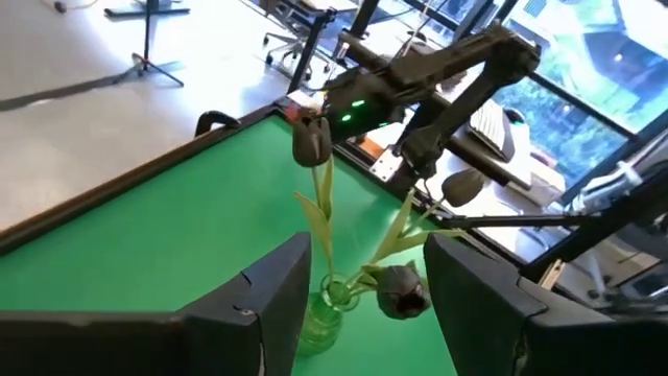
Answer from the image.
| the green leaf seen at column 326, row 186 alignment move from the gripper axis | 22 mm left; 56 mm down |
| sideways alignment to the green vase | 19 mm left |
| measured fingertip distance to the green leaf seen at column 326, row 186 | 232 mm |
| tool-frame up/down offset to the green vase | 197 mm down |
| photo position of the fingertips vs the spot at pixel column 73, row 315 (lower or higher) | higher |
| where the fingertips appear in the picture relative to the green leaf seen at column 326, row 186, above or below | below |
